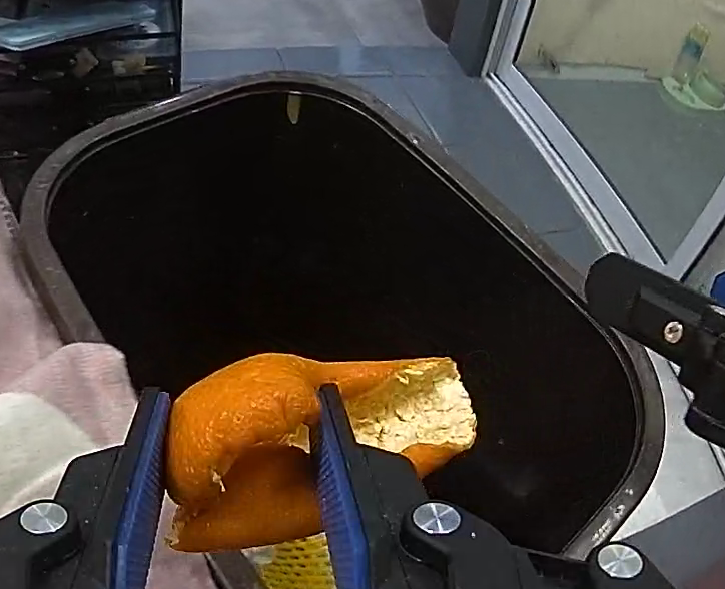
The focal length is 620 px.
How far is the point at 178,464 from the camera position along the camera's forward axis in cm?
10.3

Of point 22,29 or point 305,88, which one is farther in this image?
point 22,29

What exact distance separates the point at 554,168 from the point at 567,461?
1.261 metres

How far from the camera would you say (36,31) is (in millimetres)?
590

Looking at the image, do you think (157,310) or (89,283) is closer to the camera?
(89,283)

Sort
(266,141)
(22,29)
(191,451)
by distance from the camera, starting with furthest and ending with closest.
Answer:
(22,29) > (266,141) > (191,451)

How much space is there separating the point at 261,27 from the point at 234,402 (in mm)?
2003

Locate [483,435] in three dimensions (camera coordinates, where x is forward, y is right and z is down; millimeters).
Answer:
(371, 77, 87)

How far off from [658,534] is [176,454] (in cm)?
103.9

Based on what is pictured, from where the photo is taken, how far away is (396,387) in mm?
135

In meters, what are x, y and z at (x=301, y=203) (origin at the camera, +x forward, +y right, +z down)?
(0.398, -0.039, -0.059)

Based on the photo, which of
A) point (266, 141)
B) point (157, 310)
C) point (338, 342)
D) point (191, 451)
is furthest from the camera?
point (338, 342)

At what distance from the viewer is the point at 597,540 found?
20.9 centimetres

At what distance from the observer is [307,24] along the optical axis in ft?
6.347

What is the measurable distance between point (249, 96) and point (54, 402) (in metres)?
0.232

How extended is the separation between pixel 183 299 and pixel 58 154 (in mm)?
159

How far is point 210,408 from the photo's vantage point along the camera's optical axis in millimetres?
111

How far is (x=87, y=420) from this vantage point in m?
0.166

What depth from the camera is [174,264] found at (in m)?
0.383

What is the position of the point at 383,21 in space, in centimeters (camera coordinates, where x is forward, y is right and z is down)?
(204.3, 10.1, -96.1)

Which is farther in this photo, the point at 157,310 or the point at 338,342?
the point at 338,342

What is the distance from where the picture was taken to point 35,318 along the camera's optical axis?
222 millimetres

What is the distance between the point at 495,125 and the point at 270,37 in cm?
80.0
